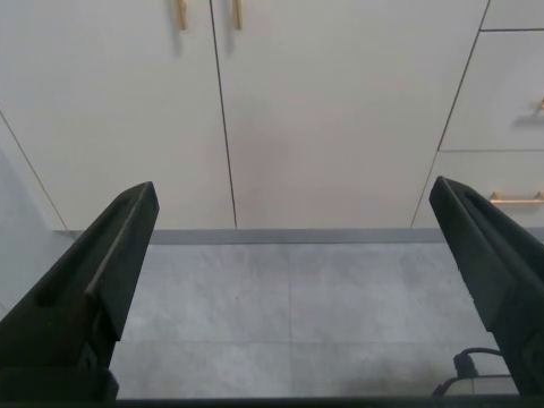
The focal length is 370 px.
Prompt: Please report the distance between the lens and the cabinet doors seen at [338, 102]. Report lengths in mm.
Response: Close to 661 mm.

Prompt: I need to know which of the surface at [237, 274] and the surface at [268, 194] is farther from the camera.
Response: The surface at [237, 274] is further away.

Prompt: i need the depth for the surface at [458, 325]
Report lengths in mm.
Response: About 840 mm.

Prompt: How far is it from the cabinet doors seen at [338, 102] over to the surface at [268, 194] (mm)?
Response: 258 mm or so.

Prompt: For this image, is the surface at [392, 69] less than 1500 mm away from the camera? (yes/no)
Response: yes

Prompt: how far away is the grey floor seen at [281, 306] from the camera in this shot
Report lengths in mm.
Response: It's roughly 881 mm from the lens.

